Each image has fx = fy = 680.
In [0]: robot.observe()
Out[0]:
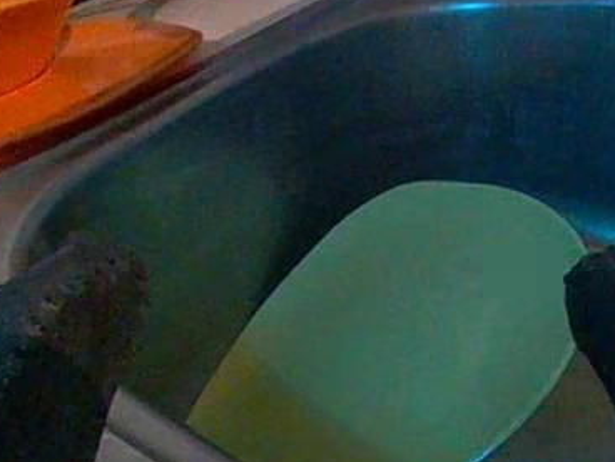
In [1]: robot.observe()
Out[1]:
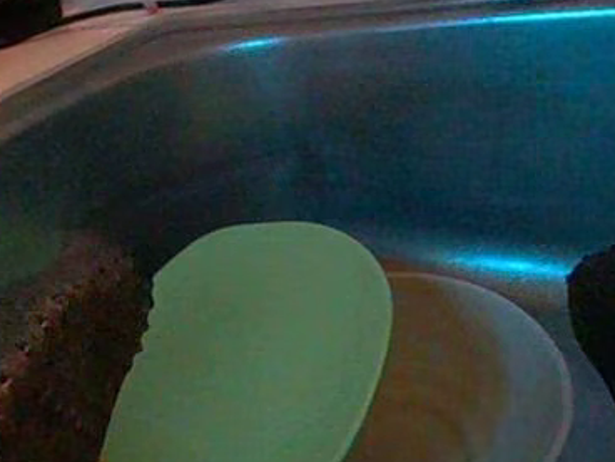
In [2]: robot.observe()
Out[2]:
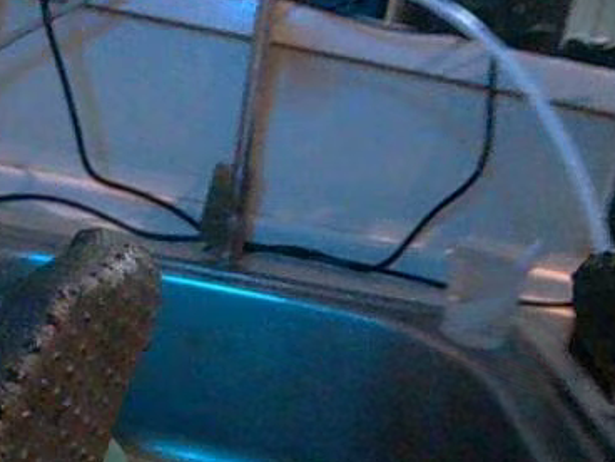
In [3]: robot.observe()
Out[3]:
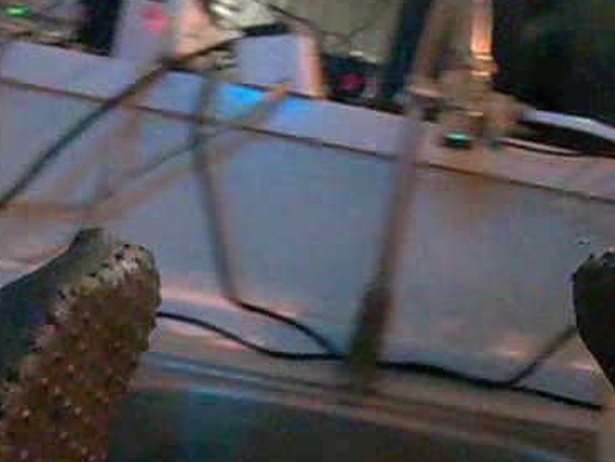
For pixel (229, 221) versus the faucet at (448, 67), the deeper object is pixel (229, 221).
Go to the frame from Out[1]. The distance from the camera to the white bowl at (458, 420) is 33.0 cm.
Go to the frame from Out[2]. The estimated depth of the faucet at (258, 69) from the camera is 56.6 cm.
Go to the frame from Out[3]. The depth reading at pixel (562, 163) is 58.9 cm.
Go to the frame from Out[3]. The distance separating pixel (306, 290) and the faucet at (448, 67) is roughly 30.0 cm.
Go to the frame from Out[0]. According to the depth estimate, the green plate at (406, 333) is 33.7 cm from the camera.
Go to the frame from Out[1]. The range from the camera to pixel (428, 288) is 36.6 cm.
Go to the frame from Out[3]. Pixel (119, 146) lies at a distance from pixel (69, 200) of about 6.8 cm.
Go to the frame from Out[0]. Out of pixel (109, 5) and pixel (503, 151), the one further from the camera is pixel (109, 5).
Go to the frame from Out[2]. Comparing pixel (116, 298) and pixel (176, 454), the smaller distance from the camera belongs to pixel (116, 298).
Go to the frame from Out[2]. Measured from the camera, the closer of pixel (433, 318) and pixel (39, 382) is pixel (39, 382).
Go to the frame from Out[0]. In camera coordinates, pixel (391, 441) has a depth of 28.6 cm.
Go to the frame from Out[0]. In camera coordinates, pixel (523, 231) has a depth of 34.1 cm.
